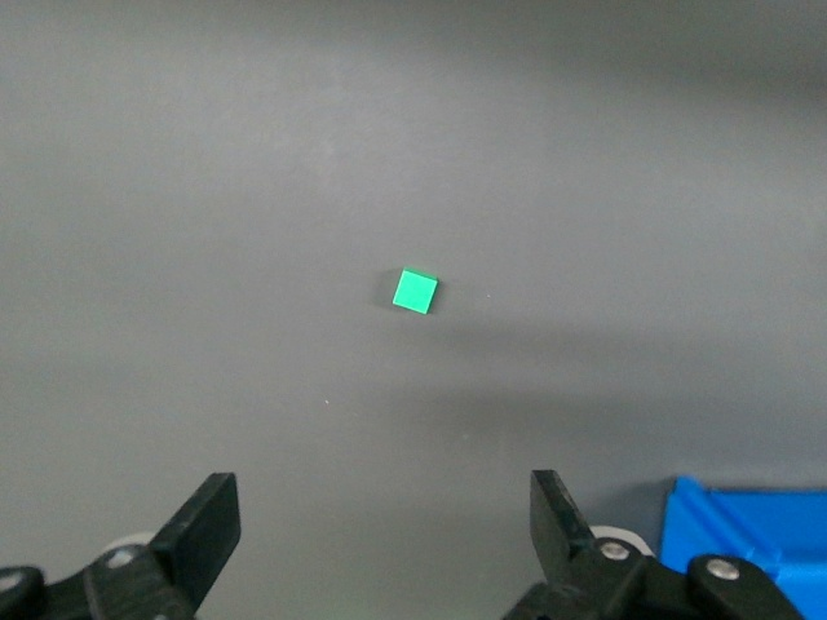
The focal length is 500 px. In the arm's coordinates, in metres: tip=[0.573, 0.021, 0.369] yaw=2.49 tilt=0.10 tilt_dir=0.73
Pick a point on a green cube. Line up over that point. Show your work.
Green cube: at (418, 287)
Going straight down, the gripper lands at: (413, 311)
Gap right in the image: about 0.005 m
Gap up in the image: about 0.025 m
Image right, in the arm's axes = (cos(yaw), sin(yaw)) = (cos(2.49), sin(2.49)) = (-0.795, 0.606)
Image up, in the arm's axes = (-sin(yaw), cos(yaw)) = (-0.606, -0.795)
Move = gap right * image right + gap up * image up = 0.005 * (-0.795, 0.606) + 0.025 * (-0.606, -0.795) = (-0.019, -0.017) m
New position = tip + move = (0.573, 0.021) + (-0.019, -0.017) = (0.554, 0.004) m
Length of the move = sqrt((-0.019)^2 + (-0.017)^2) = 0.025 m
Already lined up (within 0.02 m)? 0.025 >= 0.02, so no
